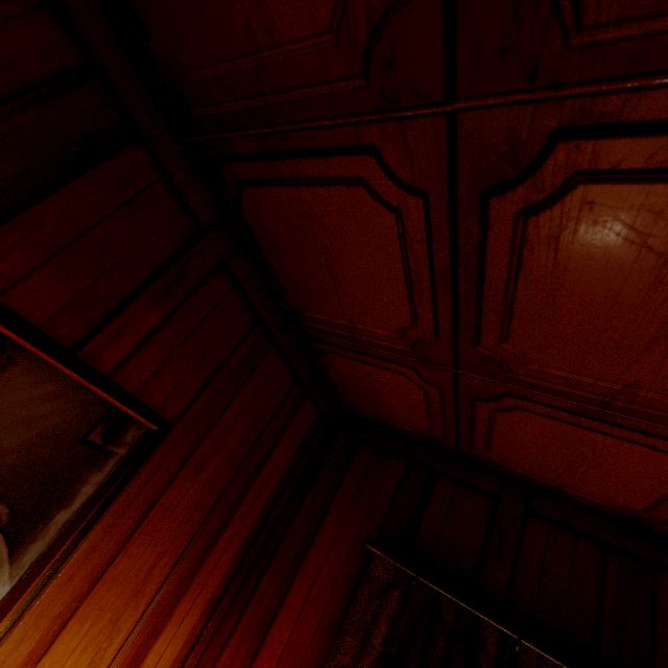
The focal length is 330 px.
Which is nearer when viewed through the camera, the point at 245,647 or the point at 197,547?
the point at 197,547

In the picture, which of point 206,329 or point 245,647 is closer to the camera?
point 206,329

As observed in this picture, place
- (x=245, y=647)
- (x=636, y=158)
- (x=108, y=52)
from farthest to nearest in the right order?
(x=245, y=647) → (x=108, y=52) → (x=636, y=158)

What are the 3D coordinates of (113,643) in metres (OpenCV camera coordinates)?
(-0.76, 1.06, 1.15)

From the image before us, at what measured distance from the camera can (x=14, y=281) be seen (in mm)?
731

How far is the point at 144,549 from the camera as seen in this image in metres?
1.17

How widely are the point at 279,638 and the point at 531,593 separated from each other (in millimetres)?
1123

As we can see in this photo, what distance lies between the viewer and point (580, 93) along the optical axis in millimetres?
493

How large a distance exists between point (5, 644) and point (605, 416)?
176cm

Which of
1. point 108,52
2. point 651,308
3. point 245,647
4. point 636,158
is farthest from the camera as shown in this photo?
point 245,647

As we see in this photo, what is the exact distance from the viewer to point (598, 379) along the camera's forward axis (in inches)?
35.3

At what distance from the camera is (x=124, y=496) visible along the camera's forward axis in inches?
41.8

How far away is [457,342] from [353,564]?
1.26 meters

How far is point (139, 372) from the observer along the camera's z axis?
3.32ft

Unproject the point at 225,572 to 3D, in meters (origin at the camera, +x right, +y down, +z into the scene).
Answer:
(-0.51, 1.13, 1.58)

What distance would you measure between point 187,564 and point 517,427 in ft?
4.66

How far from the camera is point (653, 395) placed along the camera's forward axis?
846 millimetres

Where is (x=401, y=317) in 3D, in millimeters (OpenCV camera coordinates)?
(224, -54, 1113)

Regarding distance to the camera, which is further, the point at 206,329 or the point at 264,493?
the point at 264,493

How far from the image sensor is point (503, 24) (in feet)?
1.57

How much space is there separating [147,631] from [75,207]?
4.94 feet

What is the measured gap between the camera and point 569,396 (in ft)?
3.29

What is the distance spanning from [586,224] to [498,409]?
81 centimetres
